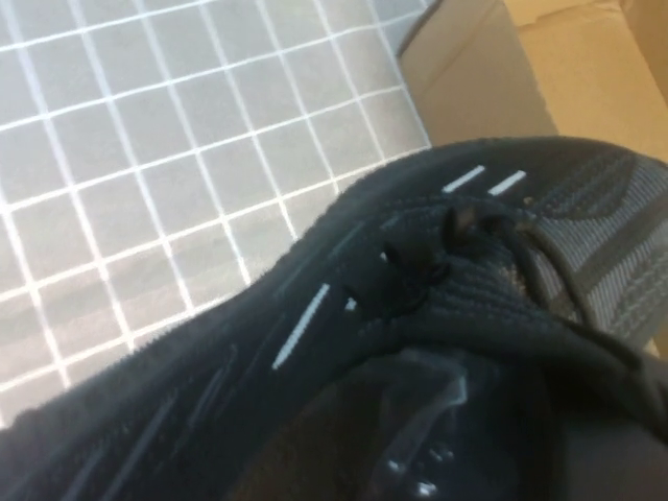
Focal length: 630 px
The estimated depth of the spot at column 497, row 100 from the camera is 14.0 in.
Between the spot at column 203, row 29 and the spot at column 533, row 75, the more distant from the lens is the spot at column 203, row 29.
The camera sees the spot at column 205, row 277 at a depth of 15.4 in.
